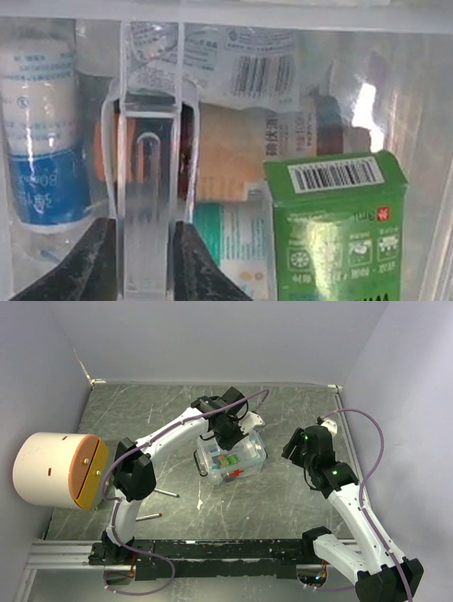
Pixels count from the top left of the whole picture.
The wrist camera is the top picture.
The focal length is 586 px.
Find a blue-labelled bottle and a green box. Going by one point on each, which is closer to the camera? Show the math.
Blue-labelled bottle: pixel (43, 146), depth ≈ 24.1 cm
Green box: pixel (336, 251), depth ≈ 14.6 cm
Compare the depths: 14.6 < 24.1
Closer: green box
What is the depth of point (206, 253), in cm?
11.6
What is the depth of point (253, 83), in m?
0.220
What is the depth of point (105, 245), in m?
0.122
